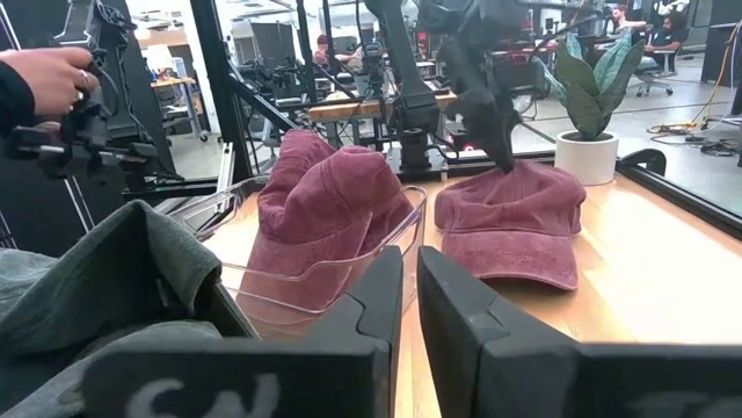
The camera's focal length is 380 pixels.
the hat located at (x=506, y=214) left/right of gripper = right
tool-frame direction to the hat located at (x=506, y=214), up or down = down
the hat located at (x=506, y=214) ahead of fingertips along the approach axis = 0.323 meters
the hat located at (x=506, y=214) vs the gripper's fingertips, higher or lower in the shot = higher
